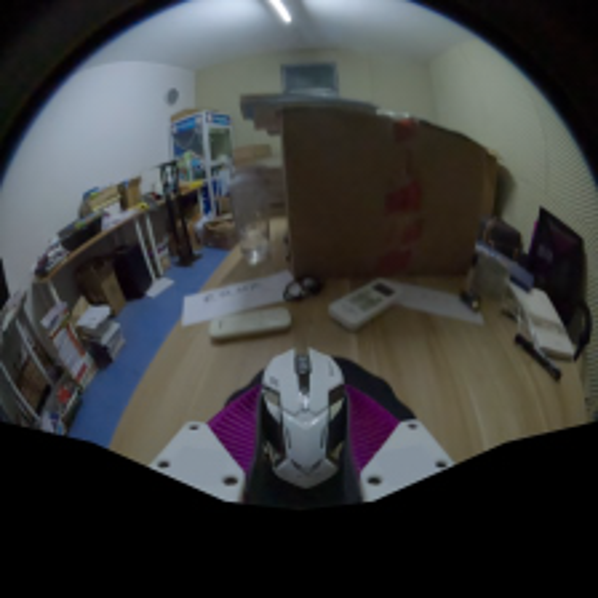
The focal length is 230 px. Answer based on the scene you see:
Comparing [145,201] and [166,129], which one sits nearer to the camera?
[145,201]

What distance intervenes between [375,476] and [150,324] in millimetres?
1809

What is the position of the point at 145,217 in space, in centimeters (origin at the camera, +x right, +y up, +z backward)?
(-147.6, 77.7, -177.6)

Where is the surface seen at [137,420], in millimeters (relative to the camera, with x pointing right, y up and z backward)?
(-200, -151, -203)

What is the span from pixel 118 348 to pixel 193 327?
1.402m

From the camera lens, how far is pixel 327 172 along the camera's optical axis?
329mm

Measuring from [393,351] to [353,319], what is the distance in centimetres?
7.3

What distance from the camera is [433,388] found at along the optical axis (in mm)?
230

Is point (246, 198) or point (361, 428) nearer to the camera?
point (361, 428)

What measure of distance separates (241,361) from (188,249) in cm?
232.6

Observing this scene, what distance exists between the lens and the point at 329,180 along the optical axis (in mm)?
337

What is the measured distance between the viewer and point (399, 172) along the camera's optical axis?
1.057 feet

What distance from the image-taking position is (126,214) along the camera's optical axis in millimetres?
1549

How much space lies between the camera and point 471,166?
29.8cm

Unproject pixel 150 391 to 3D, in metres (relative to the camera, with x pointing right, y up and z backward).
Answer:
(-0.197, -0.122, -0.244)

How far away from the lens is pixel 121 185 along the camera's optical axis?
1538 mm

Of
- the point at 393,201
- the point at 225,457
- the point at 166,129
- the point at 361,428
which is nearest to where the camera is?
the point at 225,457

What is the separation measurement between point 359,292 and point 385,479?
33.1 centimetres

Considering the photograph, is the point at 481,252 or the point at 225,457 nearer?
the point at 225,457

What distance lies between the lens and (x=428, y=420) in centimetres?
19.7

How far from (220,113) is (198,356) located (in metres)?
3.736

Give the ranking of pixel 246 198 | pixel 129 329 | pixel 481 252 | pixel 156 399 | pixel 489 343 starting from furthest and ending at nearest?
pixel 129 329, pixel 481 252, pixel 246 198, pixel 489 343, pixel 156 399

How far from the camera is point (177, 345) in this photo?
0.316 meters
